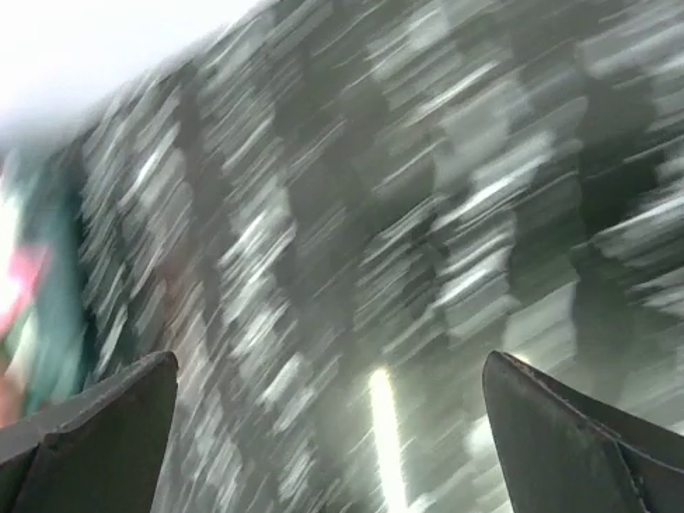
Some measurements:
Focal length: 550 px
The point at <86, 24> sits 506 millimetres from the camera.
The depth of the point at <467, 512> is 358 millimetres.
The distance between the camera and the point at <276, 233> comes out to 477 millimetres.
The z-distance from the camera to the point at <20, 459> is 77 millimetres.
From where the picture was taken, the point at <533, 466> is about 112 millimetres away.
